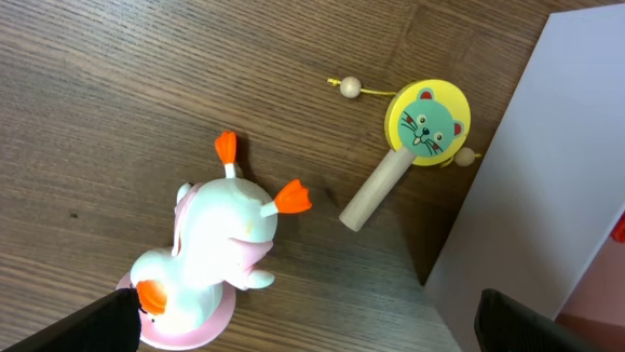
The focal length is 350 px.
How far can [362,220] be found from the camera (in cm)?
21.2

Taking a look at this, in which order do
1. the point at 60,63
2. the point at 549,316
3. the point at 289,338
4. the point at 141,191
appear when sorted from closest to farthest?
the point at 549,316 < the point at 60,63 < the point at 141,191 < the point at 289,338

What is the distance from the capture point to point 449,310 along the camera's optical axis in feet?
0.690

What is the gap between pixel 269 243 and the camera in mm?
187

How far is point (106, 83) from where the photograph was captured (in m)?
0.188

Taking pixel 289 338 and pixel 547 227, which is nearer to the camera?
pixel 547 227

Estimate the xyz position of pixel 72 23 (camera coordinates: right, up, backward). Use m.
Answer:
(-0.122, 0.078, -0.177)

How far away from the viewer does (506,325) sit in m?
0.081

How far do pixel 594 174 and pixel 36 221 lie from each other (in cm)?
29.1

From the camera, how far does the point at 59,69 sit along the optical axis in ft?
0.602

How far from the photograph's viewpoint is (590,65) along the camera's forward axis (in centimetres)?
15.7

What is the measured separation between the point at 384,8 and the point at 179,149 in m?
0.139

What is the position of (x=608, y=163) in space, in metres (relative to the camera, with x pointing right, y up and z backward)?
(0.114, 0.005, -0.134)

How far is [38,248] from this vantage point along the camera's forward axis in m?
0.216

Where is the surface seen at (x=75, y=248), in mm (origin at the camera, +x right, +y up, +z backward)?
(-150, -46, -218)

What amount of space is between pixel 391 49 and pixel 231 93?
9.2cm

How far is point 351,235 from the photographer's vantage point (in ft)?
0.765

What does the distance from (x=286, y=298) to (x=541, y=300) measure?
15.5cm

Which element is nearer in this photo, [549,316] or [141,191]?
[549,316]

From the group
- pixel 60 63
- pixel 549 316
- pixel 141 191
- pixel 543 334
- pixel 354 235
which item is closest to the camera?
pixel 543 334

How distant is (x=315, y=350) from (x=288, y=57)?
0.210 m

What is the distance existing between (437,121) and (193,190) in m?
0.142

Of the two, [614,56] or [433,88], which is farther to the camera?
[433,88]
